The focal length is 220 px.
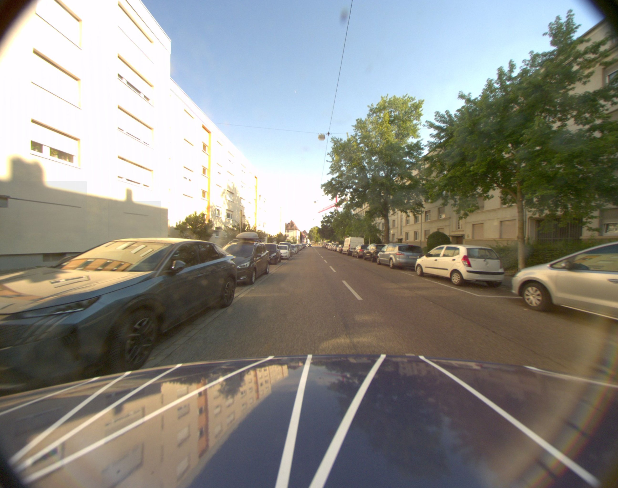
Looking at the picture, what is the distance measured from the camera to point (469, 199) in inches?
522

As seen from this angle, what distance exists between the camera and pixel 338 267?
14.3m

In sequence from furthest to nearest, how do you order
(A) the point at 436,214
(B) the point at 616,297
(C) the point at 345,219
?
(C) the point at 345,219, (A) the point at 436,214, (B) the point at 616,297

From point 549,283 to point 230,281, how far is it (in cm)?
731

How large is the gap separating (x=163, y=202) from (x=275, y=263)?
9.00 m

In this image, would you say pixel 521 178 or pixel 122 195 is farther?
pixel 122 195

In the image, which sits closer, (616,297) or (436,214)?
(616,297)

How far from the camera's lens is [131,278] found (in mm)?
3166

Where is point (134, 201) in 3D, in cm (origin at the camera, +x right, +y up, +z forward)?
(-1056, 270, 1307)

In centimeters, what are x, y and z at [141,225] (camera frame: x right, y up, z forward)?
(-1076, 135, 1380)

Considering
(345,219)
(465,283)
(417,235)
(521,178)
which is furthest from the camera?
(345,219)

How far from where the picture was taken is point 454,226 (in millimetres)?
28032

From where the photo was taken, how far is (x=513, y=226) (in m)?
19.9

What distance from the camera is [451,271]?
8.08m

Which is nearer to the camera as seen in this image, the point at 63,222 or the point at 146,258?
the point at 146,258

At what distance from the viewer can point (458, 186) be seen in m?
11.8

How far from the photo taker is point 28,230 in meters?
8.40

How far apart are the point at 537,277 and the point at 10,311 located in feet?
28.0

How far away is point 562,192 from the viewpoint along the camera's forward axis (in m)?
9.20

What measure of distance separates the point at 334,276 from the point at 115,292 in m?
8.69

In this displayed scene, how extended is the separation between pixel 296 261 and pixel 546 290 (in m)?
17.2

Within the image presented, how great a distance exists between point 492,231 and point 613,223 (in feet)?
28.3

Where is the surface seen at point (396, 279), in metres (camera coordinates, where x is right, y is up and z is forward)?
(3.87, -1.48, 9.78)
